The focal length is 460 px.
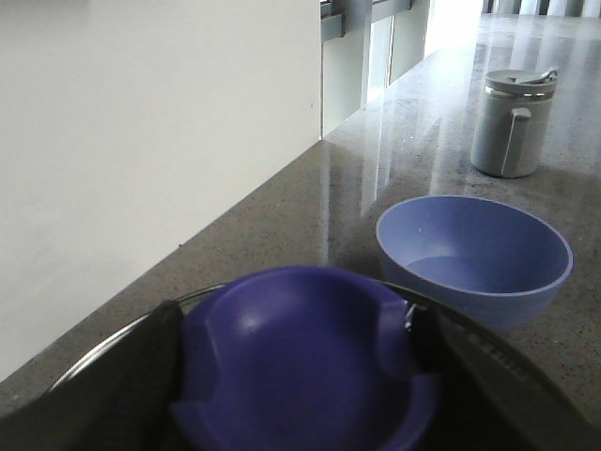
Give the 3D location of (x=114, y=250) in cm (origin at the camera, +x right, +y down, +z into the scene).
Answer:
(-16.1, 3.8, 40.1)

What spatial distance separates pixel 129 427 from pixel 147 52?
0.363 meters

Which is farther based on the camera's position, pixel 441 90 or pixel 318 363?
pixel 441 90

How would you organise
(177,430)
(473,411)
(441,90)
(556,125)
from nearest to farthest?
(473,411) → (177,430) → (556,125) → (441,90)

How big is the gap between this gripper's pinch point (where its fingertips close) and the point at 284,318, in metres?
0.007

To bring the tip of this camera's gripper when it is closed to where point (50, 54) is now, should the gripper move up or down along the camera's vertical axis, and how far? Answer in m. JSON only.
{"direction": "up", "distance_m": 0.134}

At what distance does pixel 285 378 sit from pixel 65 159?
0.294 metres

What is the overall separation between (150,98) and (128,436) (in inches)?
14.24

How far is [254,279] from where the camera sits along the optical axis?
127 millimetres

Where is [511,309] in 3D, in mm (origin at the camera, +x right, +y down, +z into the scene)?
(144, 71, 320)

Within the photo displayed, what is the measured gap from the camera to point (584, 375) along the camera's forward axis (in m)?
0.333

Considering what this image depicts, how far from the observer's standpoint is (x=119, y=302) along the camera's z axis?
404 millimetres

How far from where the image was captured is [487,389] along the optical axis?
78mm

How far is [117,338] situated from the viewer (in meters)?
0.173

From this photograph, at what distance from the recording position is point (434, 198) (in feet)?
1.441

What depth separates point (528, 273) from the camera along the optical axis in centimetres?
39.2

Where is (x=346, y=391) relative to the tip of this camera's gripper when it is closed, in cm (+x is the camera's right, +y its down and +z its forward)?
(1.1, 0.8, -1.3)

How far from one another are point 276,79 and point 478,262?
32.2 centimetres

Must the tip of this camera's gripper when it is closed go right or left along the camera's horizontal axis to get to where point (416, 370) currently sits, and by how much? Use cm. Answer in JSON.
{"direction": "right", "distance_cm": 2.6}

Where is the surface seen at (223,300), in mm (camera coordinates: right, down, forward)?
(-20, 24, 119)

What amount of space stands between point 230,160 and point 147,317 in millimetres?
438

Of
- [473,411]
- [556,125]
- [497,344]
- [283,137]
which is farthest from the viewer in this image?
[556,125]

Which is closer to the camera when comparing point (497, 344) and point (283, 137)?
point (497, 344)

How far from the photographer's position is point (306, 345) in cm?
11.4

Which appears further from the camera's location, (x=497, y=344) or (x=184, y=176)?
(x=184, y=176)

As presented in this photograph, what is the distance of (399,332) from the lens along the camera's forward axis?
0.110 metres

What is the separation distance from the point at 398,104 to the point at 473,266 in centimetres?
53.4
